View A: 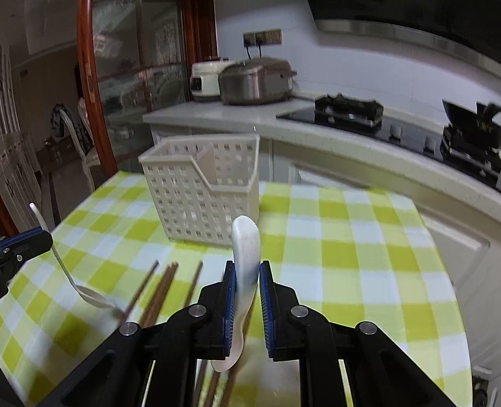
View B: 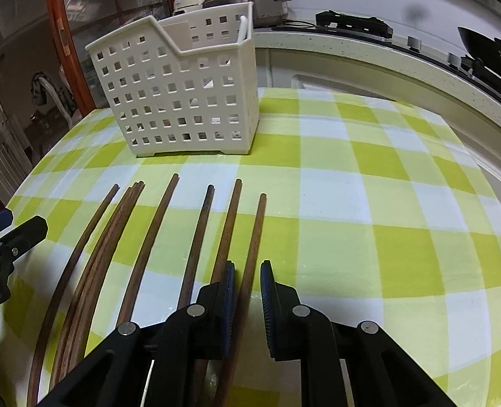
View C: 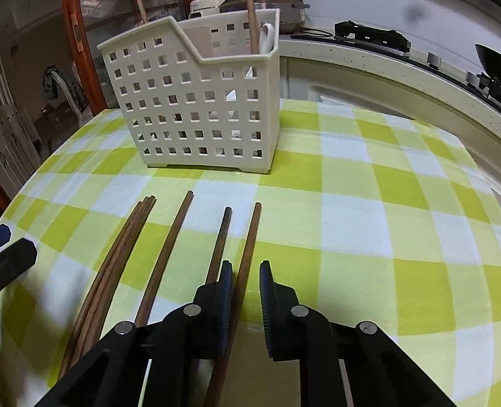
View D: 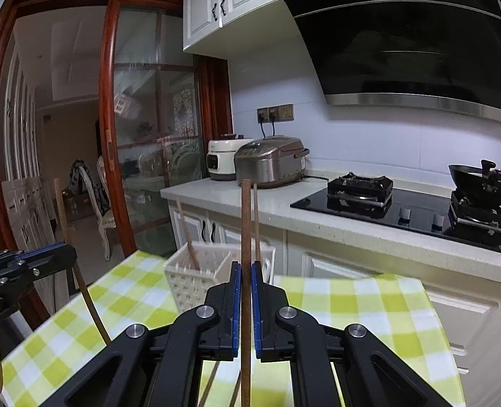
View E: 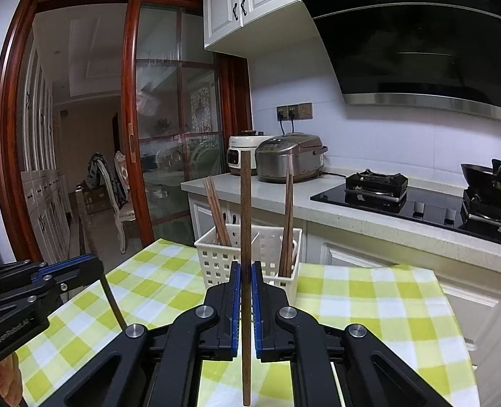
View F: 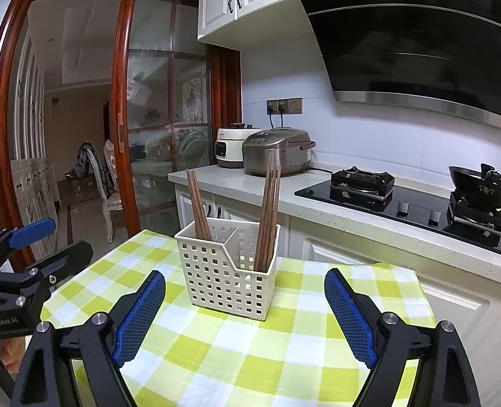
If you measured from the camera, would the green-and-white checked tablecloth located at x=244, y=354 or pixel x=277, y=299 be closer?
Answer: The green-and-white checked tablecloth located at x=244, y=354 is closest.
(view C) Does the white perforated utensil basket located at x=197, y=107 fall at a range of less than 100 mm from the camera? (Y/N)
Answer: N.
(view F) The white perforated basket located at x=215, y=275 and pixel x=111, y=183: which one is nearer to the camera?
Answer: Pretty sure it's the white perforated basket located at x=215, y=275.
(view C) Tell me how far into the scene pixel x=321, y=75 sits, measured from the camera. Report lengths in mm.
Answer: Roughly 412 mm from the viewpoint.
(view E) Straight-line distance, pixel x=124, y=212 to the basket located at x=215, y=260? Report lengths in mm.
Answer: Just about 2151 mm.
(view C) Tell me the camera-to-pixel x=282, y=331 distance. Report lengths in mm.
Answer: Maybe 67 mm.
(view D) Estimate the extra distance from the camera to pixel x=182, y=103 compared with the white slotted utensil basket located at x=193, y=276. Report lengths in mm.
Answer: Looks like 1054 mm.
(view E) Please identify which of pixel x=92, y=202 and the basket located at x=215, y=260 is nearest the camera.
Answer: The basket located at x=215, y=260 is closer.
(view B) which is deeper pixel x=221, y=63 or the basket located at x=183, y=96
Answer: I think the basket located at x=183, y=96.
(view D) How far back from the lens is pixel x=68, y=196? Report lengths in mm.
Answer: Somewhere near 4073 mm.
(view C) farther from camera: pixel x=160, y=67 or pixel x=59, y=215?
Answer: Pixel x=59, y=215 is farther.
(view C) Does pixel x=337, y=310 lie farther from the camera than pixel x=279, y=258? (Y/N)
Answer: N.
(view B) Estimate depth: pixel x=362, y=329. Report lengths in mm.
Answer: I'd say 62 mm.
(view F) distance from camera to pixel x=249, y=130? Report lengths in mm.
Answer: 1175 mm or so.
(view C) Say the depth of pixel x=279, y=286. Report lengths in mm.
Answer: Pixel x=279, y=286 sits about 92 mm away.
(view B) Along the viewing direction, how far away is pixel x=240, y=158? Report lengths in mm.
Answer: That's 213 mm.
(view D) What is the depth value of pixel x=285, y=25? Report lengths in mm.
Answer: It's about 843 mm away.
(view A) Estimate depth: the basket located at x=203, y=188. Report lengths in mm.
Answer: 273 mm.
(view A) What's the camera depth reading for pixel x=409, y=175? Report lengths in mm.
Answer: It's 387 mm away.
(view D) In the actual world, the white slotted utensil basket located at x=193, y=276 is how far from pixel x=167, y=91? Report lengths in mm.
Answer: The distance is about 1331 mm.
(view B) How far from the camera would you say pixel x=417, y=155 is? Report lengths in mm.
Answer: About 204 mm.
